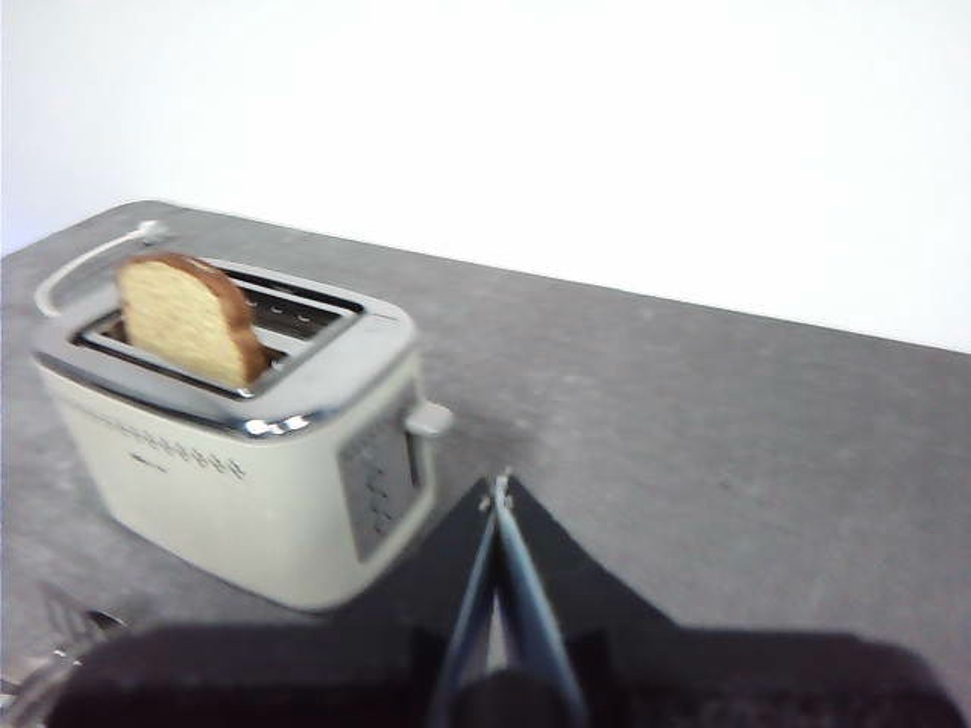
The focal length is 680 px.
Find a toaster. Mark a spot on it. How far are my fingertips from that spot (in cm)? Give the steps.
Where the fingertips would meet: pixel (503, 525), depth ≈ 12.3 cm
Toaster: pixel (289, 484), depth ≈ 39.0 cm
Ahead = object depth - fingertip depth = 39.0 - 12.3 = 26.7 cm
Right of the fingertips ≈ -12.0 cm
Down from the fingertips ≈ 4.0 cm
Straight-line distance = √(ahead² + right² + down²) = √(26.7² + (-12.0)² + 4.0²) = 29.5 cm
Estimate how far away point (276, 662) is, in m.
0.05
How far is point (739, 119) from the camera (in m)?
0.68
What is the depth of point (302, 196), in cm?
97.7
